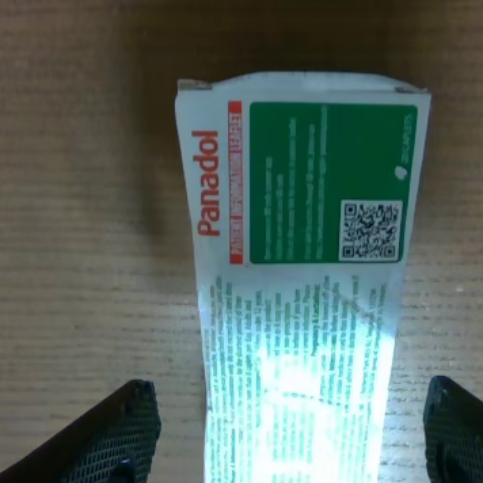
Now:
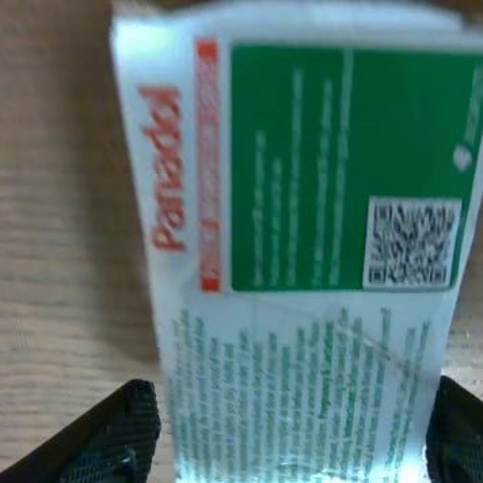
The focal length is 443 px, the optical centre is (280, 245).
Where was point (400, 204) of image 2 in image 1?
[362, 203]
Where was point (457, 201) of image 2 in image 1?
[399, 201]
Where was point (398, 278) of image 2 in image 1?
[362, 254]
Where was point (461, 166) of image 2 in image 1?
[401, 178]
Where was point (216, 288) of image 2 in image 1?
[240, 261]
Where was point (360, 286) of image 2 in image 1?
[337, 260]
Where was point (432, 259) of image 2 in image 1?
[384, 240]
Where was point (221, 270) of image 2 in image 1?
[244, 249]
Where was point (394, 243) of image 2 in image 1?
[358, 229]
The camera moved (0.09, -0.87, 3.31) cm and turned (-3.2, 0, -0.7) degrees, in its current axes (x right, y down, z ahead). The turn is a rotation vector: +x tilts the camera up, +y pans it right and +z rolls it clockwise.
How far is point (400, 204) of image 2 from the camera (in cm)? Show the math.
Same point in image 1: (362, 203)
Lens distortion: small
Corrected for the turn = (362, 203) rotated by (3.2, 0, 0.7) degrees = (363, 179)
Disparity in x = 363 - 400 = -37 px
Pixels from centre = 363 - 280 = 83 px
Depth = (focal length * move right - pixels from centre * move ahead) / disparity = (443 * 0.09 - 83 * 3.31) / (-37) = (39.87 - 274.73) / (-37) = -234.86 / (-37) = 6.3 cm
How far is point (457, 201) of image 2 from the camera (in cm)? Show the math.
Same point in image 1: (399, 201)
Lens distortion: small
Corrected for the turn = (399, 201) rotated by (3.2, 0, 0.7) degrees = (401, 177)
Disparity in x = 401 - 457 = -56 px
Pixels from centre = 401 - 280 = 121 px
Depth = (focal length * move right - pixels from centre * move ahead) / disparity = (443 * 0.09 - 121 * 3.31) / (-56) = (39.87 - 400.51) / (-56) = -360.64 / (-56) = 6.4 cm
